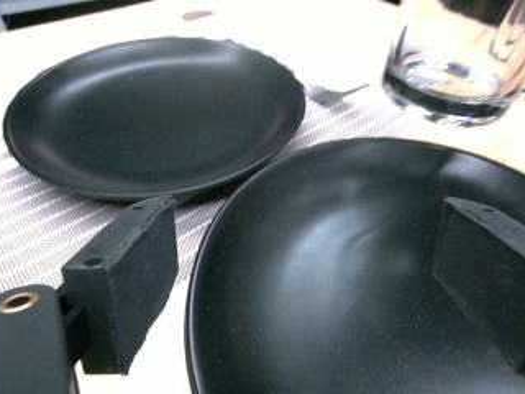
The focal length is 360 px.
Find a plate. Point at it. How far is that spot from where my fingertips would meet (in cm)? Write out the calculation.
Where the fingertips would meet: at (302, 221), depth ≈ 11.4 cm
Plate: at (158, 115), depth ≈ 28.1 cm
Ahead = object depth − fingertip depth = 28.1 − 11.4 = 16.7 cm
Right of the fingertips ≈ -9.9 cm
Down from the fingertips ≈ -7.2 cm
Straight-line distance = √(ahead² + right² + down²) = √(16.7² + (-9.9)² + (-7.2)²) = 20.7 cm
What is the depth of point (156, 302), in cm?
8.5
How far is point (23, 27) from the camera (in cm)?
169.2
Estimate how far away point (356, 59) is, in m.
0.384
